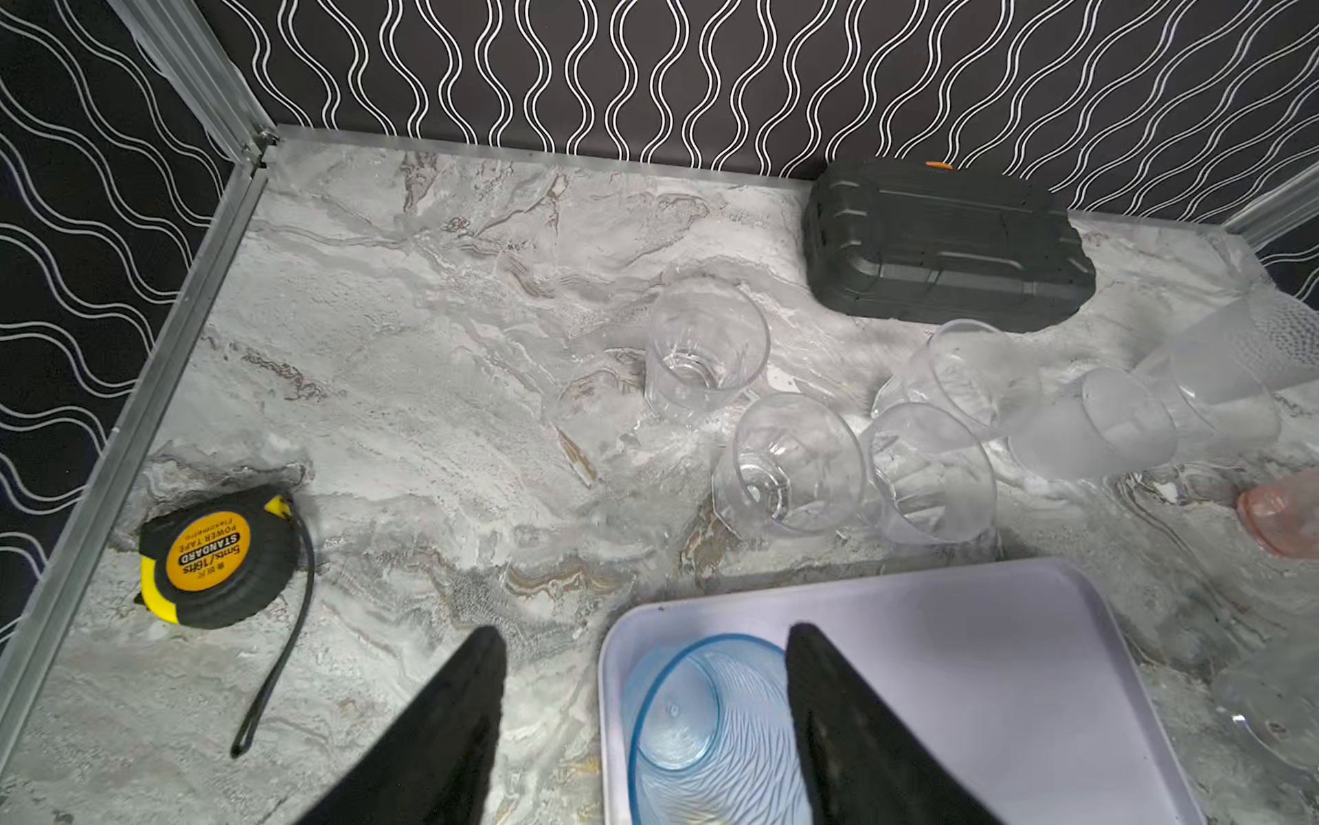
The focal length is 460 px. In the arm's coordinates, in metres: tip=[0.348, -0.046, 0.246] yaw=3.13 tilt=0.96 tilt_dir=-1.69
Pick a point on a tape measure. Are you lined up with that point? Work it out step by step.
Tape measure: at (214, 557)
Where the gripper would land, going straight down: (595, 650)
Offset right in the image ≈ -0.219 m
Offset up in the image ≈ 0.043 m
Image right, in the arm's axes = (cos(yaw), sin(yaw)) = (cos(3.13), sin(3.13)) = (-1.000, 0.012)
Image up, in the arm's axes = (-sin(yaw), cos(yaw)) = (-0.012, -1.000)
Move = offset right × image right + offset up × image up = -0.219 × (-1.000, 0.012) + 0.043 × (-0.012, -1.000) = (0.218, -0.046) m
New position = tip + move = (0.348, -0.046) + (0.218, -0.046) = (0.566, -0.092) m
Distance to move = √(0.218² + (-0.046)²) = 0.223 m
Lined up (within 0.02 m)? 0.223 ≥ 0.02, so no
